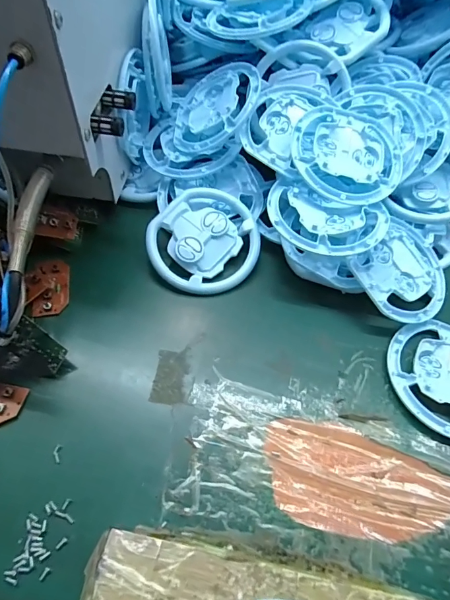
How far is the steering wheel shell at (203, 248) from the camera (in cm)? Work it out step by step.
Edges: (145, 241), (261, 241)
Physical size ≈ 10.9 cm
Apparent size = 261 − 145 = 116 px
Focal length ≈ 400 px
Distance from the camera = focal length × physical size / apparent size = 400 × 10.9 / 116 = 37.6 cm
